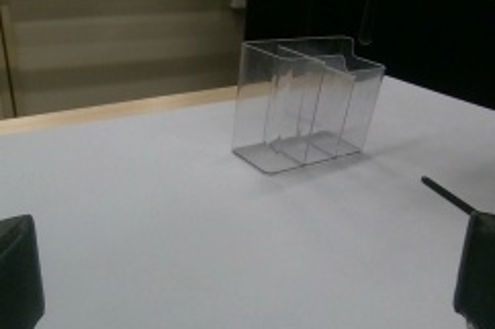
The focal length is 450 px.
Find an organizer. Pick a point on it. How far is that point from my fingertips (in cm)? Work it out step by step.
Where the fingertips would meet: at (243, 232), depth: about 11.4 cm
Organizer: at (303, 101), depth: about 36.1 cm
Ahead = object depth - fingertip depth = 36.1 - 11.4 = 24.7 cm
Right of the fingertips: about 7.0 cm
Down from the fingertips: about -9.1 cm
Distance = sqrt(ahead^2 + right^2 + down^2) = sqrt(24.7^2 + 7.0^2 + (-9.1)^2) = 27.2 cm
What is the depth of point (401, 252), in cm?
30.3
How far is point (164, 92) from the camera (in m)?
1.781
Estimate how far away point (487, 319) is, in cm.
8.3
